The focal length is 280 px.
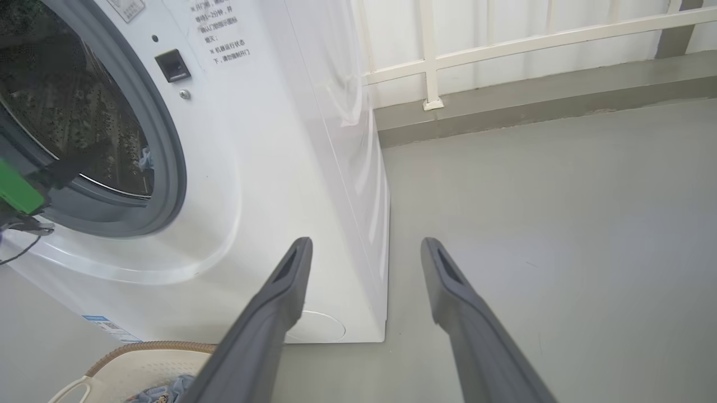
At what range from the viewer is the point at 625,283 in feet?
1.360

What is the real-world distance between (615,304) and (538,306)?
109 mm

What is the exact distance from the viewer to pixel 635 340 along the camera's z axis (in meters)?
0.351

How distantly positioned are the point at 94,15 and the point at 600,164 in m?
0.903

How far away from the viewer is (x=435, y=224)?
62.7 centimetres

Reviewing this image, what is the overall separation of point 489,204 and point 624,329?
327 millimetres

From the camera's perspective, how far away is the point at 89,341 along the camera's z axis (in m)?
0.591

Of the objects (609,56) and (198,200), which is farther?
(609,56)

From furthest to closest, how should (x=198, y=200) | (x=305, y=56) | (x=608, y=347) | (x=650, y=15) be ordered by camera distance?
(x=650, y=15), (x=608, y=347), (x=198, y=200), (x=305, y=56)

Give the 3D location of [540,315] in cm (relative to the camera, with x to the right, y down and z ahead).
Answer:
(28.6, 18.4, 41.6)

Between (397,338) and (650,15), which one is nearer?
(397,338)

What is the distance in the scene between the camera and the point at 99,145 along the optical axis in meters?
0.509

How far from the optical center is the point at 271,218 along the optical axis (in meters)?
0.275

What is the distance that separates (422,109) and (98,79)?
0.863 m

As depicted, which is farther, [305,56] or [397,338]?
[397,338]

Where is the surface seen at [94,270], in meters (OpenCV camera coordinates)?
(-0.392, 0.108, 0.387)

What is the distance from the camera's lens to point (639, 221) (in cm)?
49.1

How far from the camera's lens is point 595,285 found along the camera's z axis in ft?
1.400

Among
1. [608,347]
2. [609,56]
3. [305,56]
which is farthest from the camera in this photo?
[609,56]

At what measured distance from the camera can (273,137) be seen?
0.220 metres

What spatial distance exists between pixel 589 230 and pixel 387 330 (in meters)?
0.430

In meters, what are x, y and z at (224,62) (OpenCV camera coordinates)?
(-0.093, -0.095, 0.188)

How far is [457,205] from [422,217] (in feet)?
0.294
